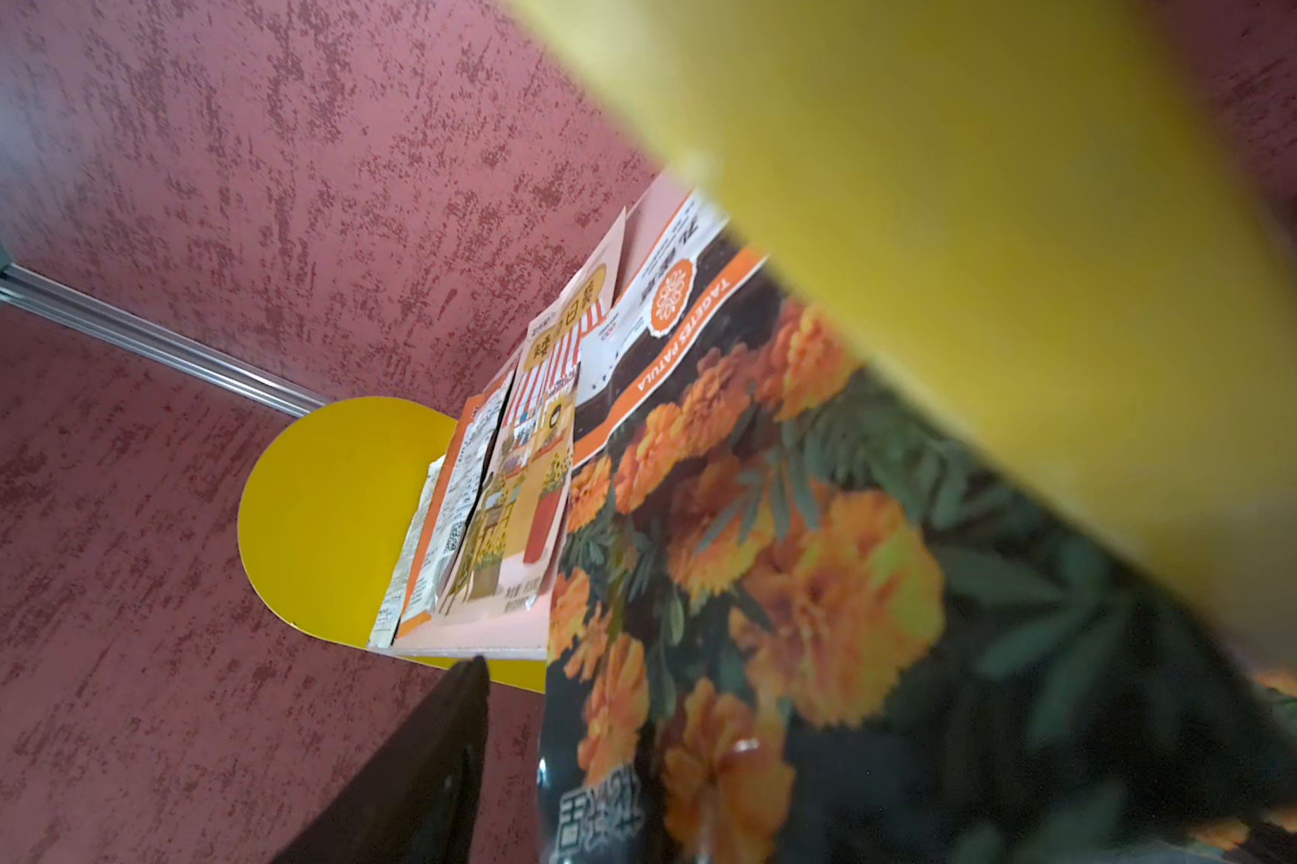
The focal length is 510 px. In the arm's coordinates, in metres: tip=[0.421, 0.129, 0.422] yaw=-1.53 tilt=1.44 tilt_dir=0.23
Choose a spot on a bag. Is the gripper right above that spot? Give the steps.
Bag: pixel (752, 544)
Spot straight below the gripper: (644, 690)
Error right in the image ≈ 0.032 m
Error up in the image ≈ 0.012 m
Image right, in the arm's axes = (cos(yaw), sin(yaw)) = (cos(-1.53), sin(-1.53)) = (0.041, -0.999)
Image up, in the arm's axes = (-sin(yaw), cos(yaw)) = (0.999, 0.041)
Move = error right · image right + error up · image up = 0.032 · (0.041, -0.999) + 0.012 · (0.999, 0.041) = (0.013, -0.031) m
New position = tip + move = (0.421, 0.129) + (0.013, -0.031) = (0.434, 0.098) m
Distance to move = √(0.013² + (-0.031)²) = 0.034 m
Lined up (within 0.02 m)? 0.034 ≥ 0.02, so no
